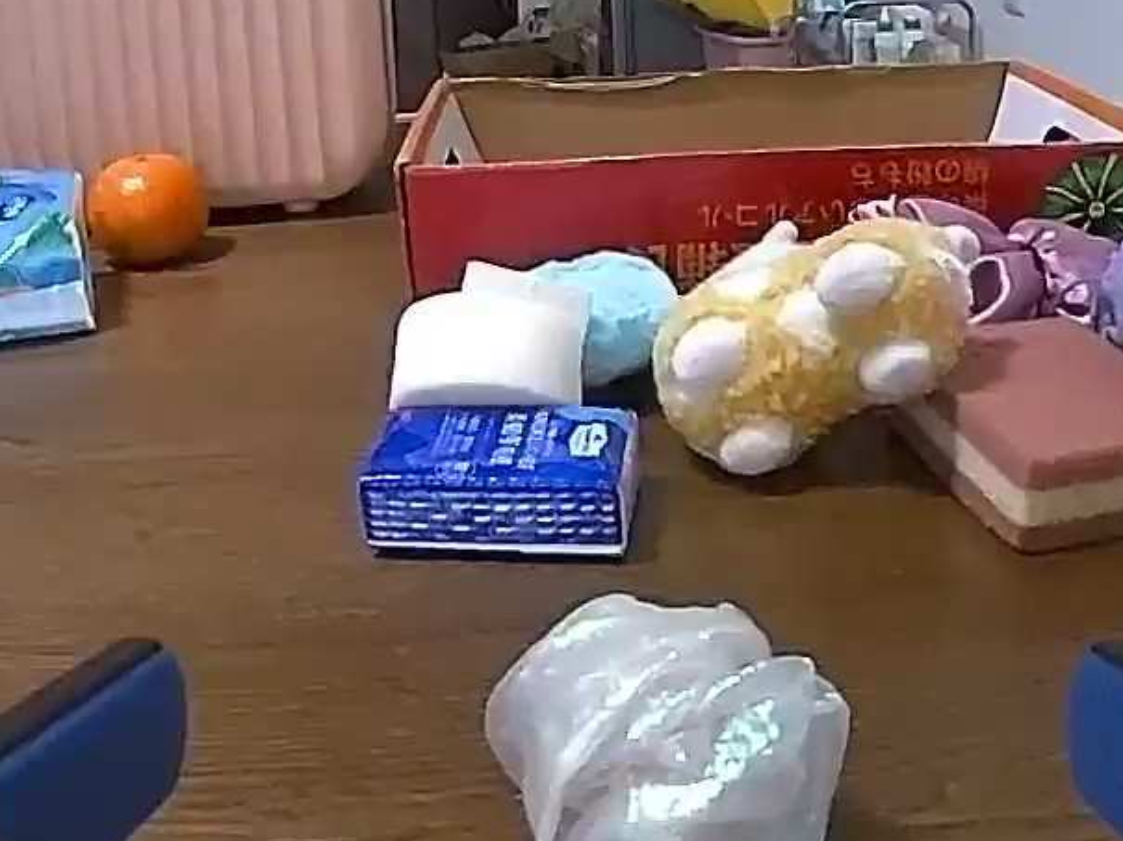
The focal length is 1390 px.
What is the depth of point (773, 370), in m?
0.410
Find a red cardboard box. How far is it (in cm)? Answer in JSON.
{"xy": [789, 166], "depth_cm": 55.3}
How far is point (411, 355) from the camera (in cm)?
42.6
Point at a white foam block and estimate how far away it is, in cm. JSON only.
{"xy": [487, 346], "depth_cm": 42.3}
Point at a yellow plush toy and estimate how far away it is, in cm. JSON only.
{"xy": [812, 336], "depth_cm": 40.7}
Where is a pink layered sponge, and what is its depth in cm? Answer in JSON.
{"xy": [1068, 444], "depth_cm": 37.4}
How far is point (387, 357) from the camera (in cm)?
54.9
